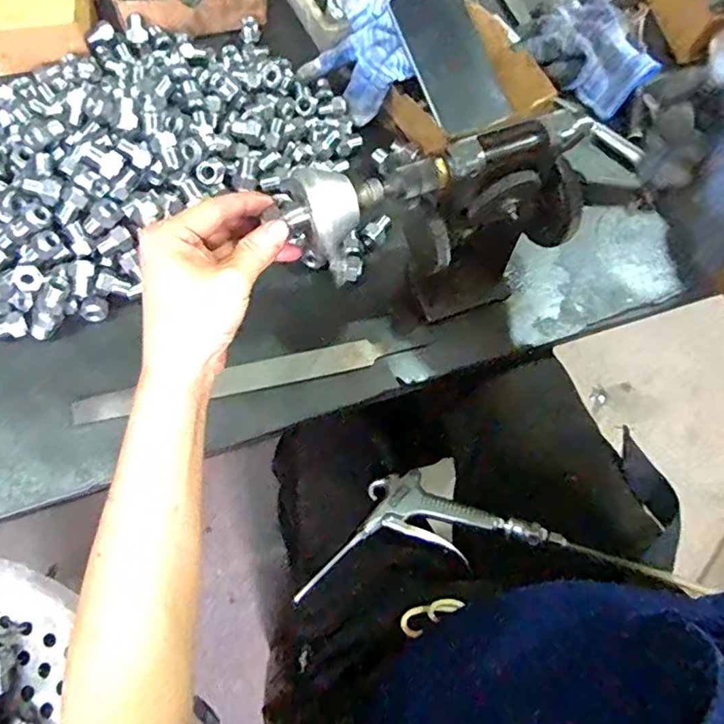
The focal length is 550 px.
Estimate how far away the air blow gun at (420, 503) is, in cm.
52.3
